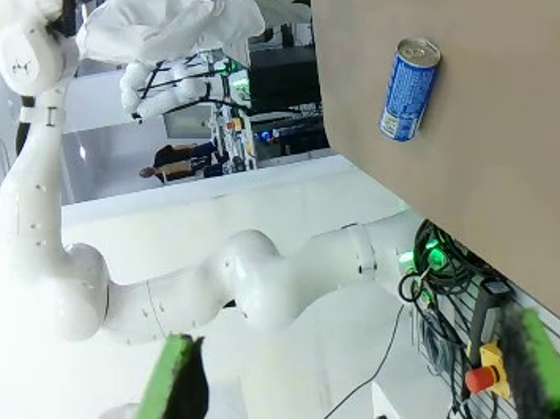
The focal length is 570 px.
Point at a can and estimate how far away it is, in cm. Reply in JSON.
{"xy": [415, 65], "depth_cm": 62.8}
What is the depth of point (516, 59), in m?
0.512
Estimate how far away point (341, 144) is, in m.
1.085
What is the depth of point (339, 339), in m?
2.293
